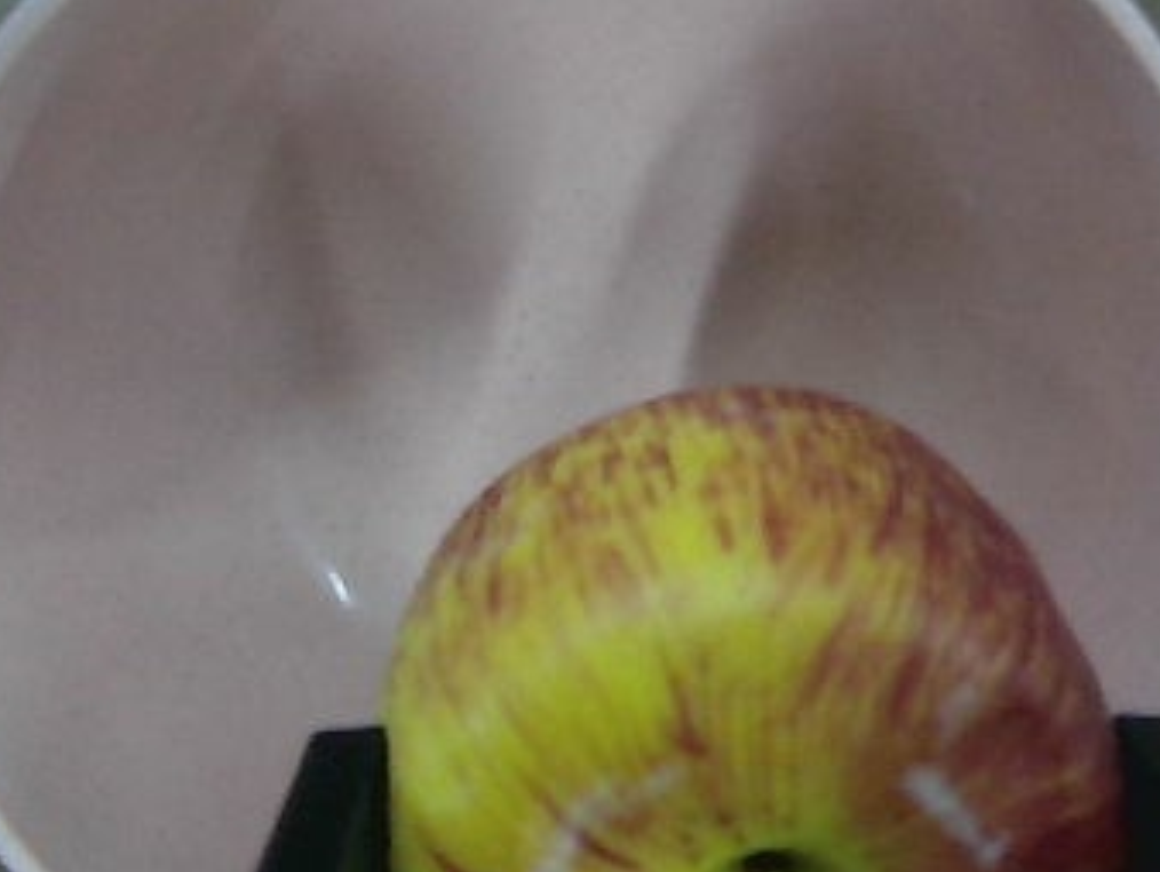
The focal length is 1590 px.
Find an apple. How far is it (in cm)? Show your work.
Pixel: (743, 712)
Edge pixels: (386, 714), (1106, 714)
Span in the image = 1106 - 386 = 720 px
True span ~ 6.3 cm
Distance = focal length * true span / span in the image = 1590 * 6.3 / 720 = 13.9 cm
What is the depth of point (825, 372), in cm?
23.6
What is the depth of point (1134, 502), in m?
0.192
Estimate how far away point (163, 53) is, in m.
0.182
